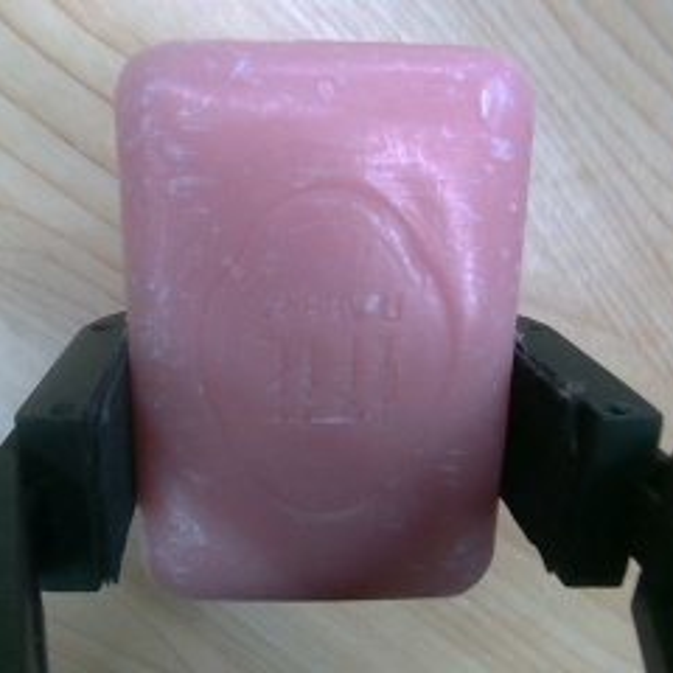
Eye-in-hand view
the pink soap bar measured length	6.9 cm.
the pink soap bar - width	4.7 cm.
